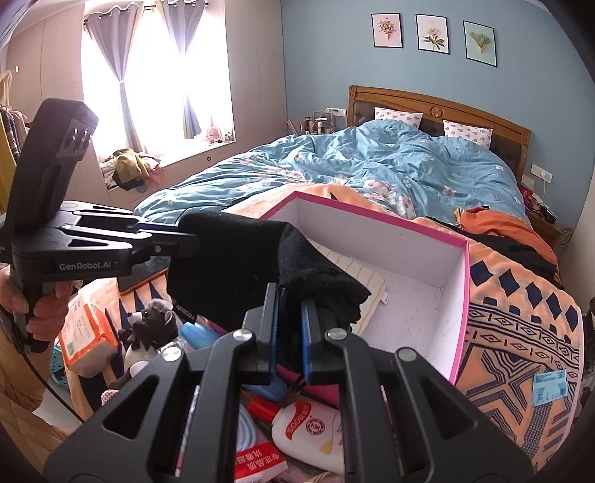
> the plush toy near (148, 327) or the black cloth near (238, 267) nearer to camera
The black cloth
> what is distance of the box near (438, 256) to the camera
Approximately 28.5 centimetres
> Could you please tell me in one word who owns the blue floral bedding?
Unknown
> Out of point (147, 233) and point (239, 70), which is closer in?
Point (147, 233)
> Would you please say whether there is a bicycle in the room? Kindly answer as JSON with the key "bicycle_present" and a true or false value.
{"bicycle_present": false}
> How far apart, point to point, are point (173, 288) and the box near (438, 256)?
Approximately 34.1 centimetres
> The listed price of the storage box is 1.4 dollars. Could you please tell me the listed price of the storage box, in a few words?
1.4 dollars
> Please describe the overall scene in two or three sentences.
This is a bedroom with a blue wall, a wooden-headboard bed covered in rumpled blue bedding, and a bright window with grey curtains. In the foreground, black grippers are near a black cloth and an open white box with a pink rim, surrounded by assorted household items. A patterned orange and dark blue cloth lies beneath the box.
